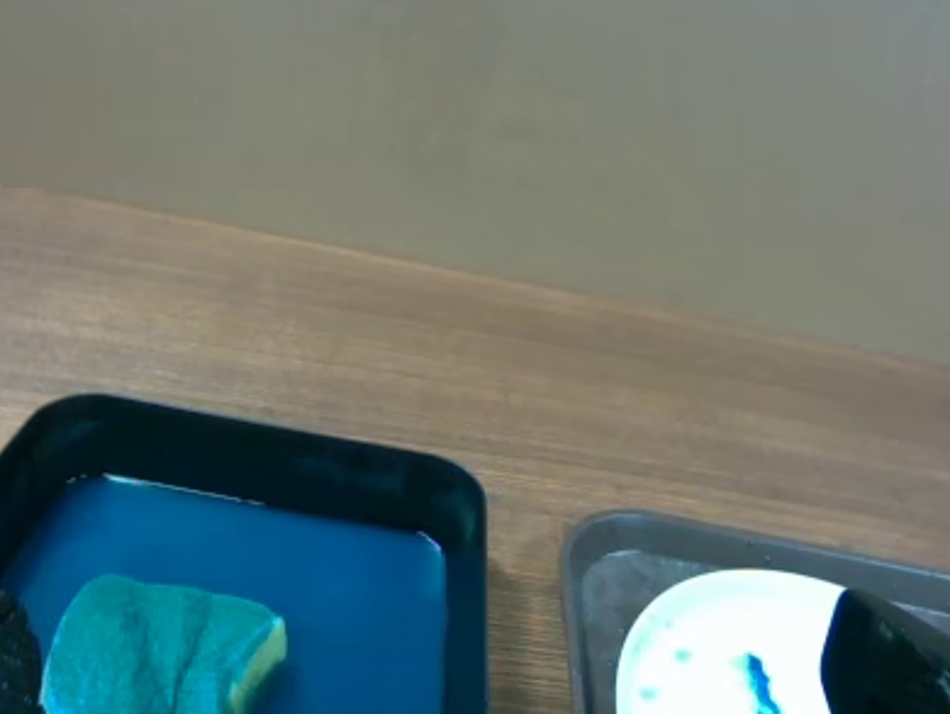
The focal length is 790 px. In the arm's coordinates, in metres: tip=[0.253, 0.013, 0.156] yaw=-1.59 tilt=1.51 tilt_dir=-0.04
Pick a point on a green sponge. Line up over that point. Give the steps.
Green sponge: at (152, 683)
Spot straight below the gripper: below the image
Offset right in the image ~ -0.056 m
Offset up in the image ~ 0.086 m
Image right, in the arm's axes = (cos(yaw), sin(yaw)) = (cos(-1.59), sin(-1.59)) = (-0.019, -1.000)
Image up, in the arm's axes = (-sin(yaw), cos(yaw)) = (1.000, -0.019)
Move = offset right * image right + offset up * image up = -0.056 * (-0.019, -1.000) + 0.086 * (1.000, -0.019) = (0.087, 0.054) m
Target = tip + move = (0.253, 0.013) + (0.087, 0.054) = (0.340, 0.067) m
Length of the move = sqrt(0.087**2 + 0.054**2) = 0.102 m
Already lined up (within 0.02 m)? 0.102 >= 0.02, so no
